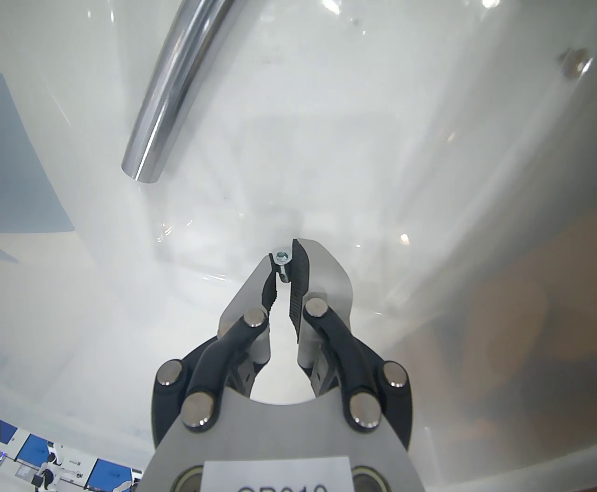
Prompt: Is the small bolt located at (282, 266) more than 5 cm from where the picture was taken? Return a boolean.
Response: True

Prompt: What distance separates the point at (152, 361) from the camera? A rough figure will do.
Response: Approximately 24 cm.

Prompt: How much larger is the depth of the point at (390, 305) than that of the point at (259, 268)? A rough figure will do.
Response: Approximately 4 cm.

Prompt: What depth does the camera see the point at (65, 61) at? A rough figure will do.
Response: Approximately 9 cm.

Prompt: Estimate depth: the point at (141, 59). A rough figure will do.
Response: Approximately 9 cm.

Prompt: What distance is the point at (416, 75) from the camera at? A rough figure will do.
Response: Approximately 8 cm.

